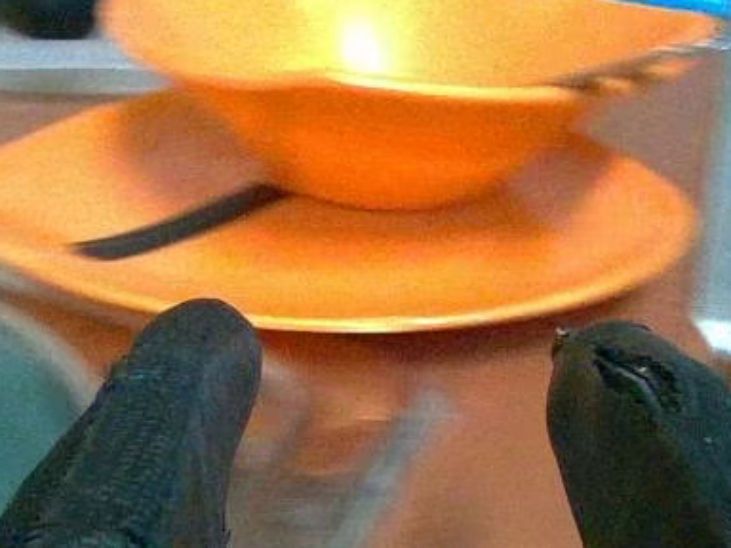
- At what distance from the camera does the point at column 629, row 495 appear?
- Looks like 8 cm.
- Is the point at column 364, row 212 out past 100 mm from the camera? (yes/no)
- yes
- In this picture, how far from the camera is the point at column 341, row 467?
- It's roughly 17 cm from the lens.
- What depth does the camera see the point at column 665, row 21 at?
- About 27 cm from the camera.
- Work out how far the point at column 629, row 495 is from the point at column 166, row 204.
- Roughly 21 cm in a straight line.
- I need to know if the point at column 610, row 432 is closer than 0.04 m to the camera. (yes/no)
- no
